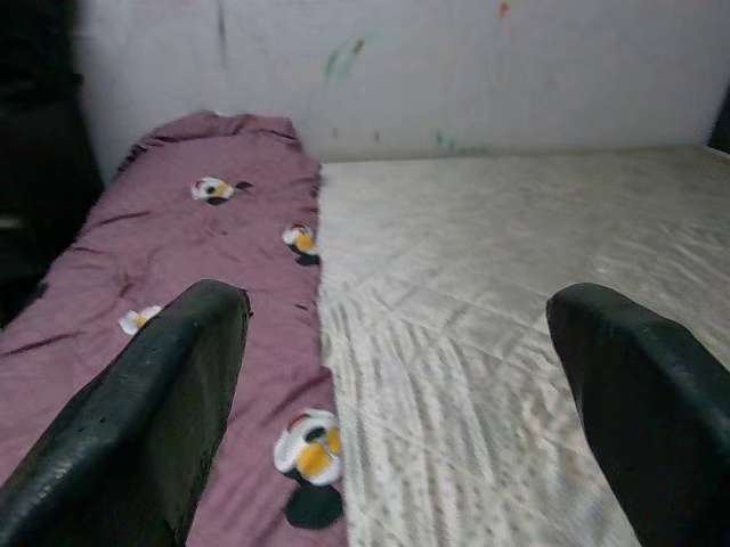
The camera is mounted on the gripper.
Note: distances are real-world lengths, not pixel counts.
Prompt: The point at (574, 261) is how far from the point at (295, 515)? Reply in plain English.
Response: 66.0 centimeters

Prompt: Pick the farther one: the point at (292, 121) or the point at (19, 443). Reply in plain English.
Response: The point at (292, 121) is farther.

Prompt: If I'm looking through this camera, how far away is the point at (291, 448)? Reply in plain English.
Response: I'd say 49.3 centimeters.

Prompt: The point at (178, 210) — depth? Reply in plain English.
Response: 97.8 centimeters.

Prompt: Is the point at (574, 261) more than 40 centimeters from where the picture was taken?
Response: yes

